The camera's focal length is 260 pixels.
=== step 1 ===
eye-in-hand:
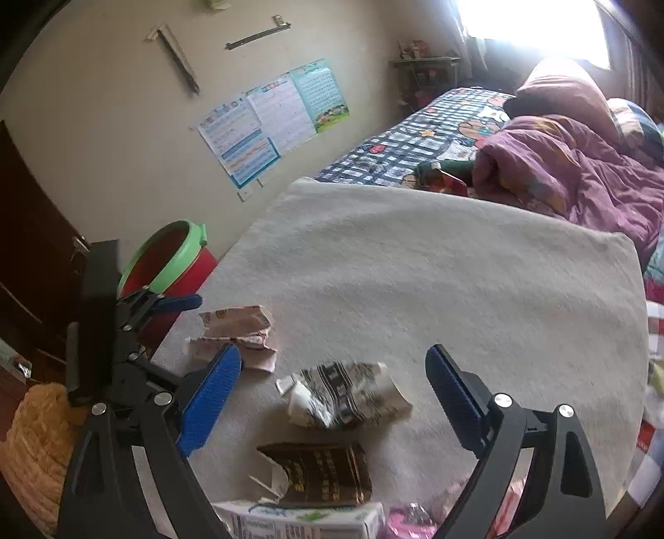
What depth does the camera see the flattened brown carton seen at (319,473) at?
13.7 centimeters.
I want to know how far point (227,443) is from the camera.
18.3 centimeters.
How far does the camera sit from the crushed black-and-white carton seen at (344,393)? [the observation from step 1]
15.2 centimeters.
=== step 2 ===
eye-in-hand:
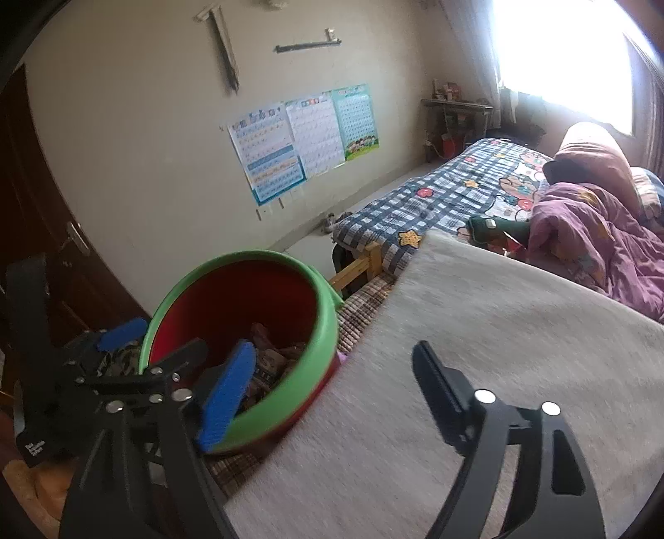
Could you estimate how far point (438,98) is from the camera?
197.5 centimeters.
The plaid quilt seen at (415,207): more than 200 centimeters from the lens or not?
No.
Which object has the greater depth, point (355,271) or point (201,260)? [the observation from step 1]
Point (201,260).
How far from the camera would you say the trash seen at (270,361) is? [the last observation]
31.1 centimeters.
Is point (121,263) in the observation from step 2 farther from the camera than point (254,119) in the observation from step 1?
No.
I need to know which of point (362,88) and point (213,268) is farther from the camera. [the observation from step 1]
Point (362,88).
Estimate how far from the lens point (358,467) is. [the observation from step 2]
16.1 centimeters.
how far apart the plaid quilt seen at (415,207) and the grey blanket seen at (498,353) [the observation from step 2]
85.7 centimeters.
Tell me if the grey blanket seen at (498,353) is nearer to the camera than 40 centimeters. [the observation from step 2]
Yes.
